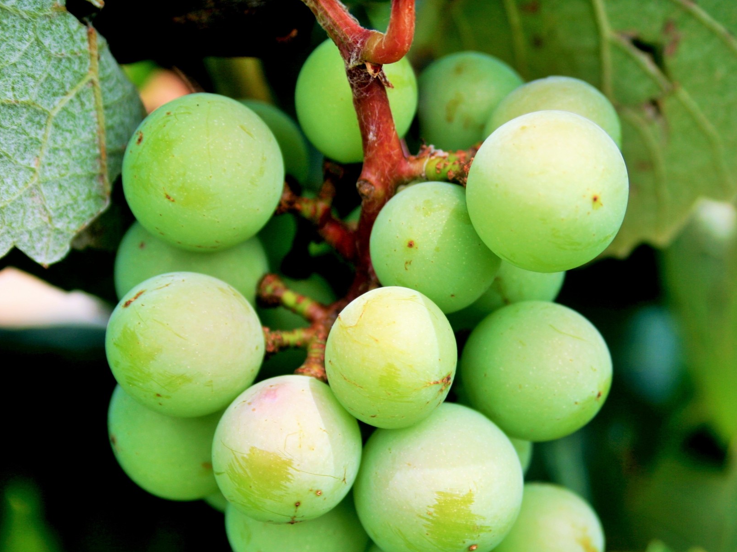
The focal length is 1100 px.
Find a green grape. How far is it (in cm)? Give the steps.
Pixel: (439, 487)
Endpoints: (361, 520), (516, 456)
Apparent span = √((516 - 361)² + (520 - 456)²) = 168 px
Actual span ≈ 1.8 cm
Depth = focal length × actual span / apparent span = 1100 × 1.8 / 168 = 11.8 cm
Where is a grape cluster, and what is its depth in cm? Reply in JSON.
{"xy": [382, 350], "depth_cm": 10.9}
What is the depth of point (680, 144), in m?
0.15
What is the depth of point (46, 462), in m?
0.19
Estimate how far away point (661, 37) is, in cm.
14.6
